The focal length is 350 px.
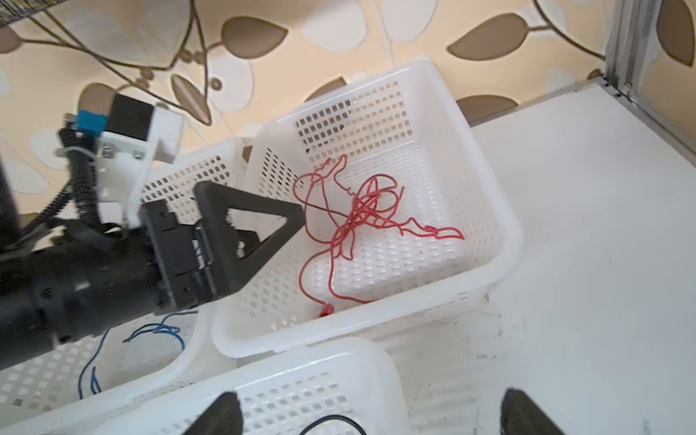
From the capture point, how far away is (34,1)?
11.19 inches

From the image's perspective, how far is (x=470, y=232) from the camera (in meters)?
0.346

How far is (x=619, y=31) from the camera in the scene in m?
0.438

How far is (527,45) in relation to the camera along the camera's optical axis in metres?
0.462

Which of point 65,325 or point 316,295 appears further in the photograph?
point 316,295

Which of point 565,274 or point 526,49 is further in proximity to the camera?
point 526,49

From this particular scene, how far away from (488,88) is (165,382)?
1.685 ft

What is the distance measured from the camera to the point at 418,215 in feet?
1.393

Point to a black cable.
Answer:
[330,419]

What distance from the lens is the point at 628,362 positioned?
0.256 meters

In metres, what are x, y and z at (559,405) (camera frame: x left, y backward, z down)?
(-0.162, -0.257, 0.135)

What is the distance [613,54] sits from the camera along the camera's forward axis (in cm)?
45.9

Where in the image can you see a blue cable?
(156, 328)

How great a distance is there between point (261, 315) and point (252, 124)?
11.98 inches

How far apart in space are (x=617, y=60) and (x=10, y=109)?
0.846 m

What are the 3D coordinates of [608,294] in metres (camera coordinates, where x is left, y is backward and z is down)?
(-0.229, -0.290, 0.064)

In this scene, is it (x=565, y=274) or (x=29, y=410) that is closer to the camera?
(x=565, y=274)

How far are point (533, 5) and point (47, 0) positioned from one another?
0.505 m

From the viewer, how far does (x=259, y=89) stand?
0.497 metres
